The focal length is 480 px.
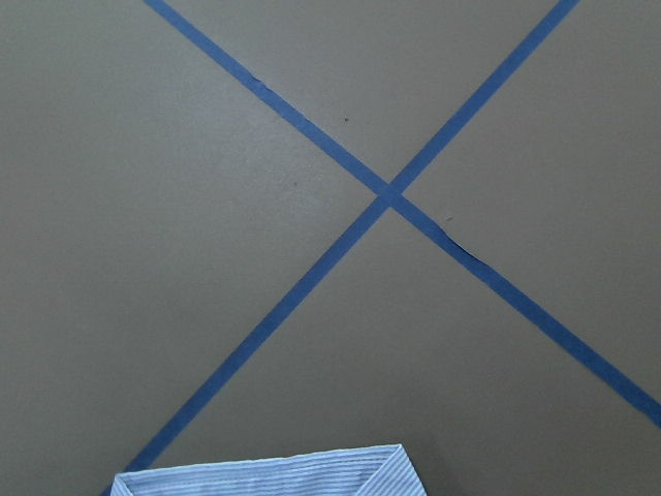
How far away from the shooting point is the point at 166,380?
28.6cm

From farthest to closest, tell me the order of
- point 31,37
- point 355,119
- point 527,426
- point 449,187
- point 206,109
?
point 31,37
point 206,109
point 355,119
point 449,187
point 527,426

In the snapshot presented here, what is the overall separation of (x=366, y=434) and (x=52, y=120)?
31.6 cm

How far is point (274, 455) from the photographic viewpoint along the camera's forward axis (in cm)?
26.5

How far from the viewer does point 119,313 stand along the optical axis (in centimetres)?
30.3

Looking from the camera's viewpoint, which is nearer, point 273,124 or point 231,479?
point 231,479

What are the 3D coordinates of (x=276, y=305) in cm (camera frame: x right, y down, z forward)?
(-3.4, 3.6, 28.9)

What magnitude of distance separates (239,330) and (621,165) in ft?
0.806

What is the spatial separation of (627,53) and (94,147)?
36.1 cm

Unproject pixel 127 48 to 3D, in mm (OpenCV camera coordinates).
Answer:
(-155, -151, 363)

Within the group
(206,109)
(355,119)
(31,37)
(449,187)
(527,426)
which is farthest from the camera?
(31,37)

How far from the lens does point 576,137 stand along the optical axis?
0.944ft

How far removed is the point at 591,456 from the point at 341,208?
0.627 feet

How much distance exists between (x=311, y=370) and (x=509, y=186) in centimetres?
16.0

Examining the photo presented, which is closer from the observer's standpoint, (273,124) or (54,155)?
(273,124)

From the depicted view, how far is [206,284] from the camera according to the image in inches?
11.78

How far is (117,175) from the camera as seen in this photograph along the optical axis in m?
0.333

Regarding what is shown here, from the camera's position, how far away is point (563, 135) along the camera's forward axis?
0.289 m

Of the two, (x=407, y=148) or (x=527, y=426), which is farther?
(x=407, y=148)

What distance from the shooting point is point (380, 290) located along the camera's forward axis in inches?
11.13

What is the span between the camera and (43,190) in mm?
339

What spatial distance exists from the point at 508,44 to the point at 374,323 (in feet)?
0.660

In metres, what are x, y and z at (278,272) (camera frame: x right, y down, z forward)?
(-0.033, 0.016, 0.295)
